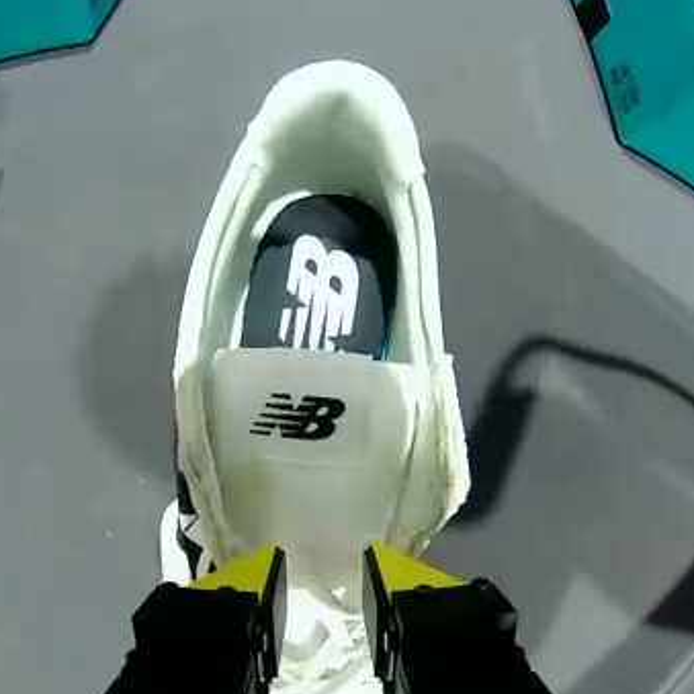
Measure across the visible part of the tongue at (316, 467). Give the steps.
True size ≈ 5.6 cm
Opposite edges: (211, 445), (401, 485)
Size in the image = sqrt((401 - 211)^2 + (485 - 445)^2) = 194 px
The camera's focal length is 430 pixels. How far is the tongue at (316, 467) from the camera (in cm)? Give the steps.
Distance from the camera = focal length * true size / size in the image = 430 * 5.6 / 194 = 12.4 cm
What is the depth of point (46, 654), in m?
0.19
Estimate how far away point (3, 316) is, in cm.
19.7
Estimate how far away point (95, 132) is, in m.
0.20
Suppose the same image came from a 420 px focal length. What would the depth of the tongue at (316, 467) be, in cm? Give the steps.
Distance from the camera = focal length * true size / size in the image = 420 * 5.6 / 194 = 12.1 cm
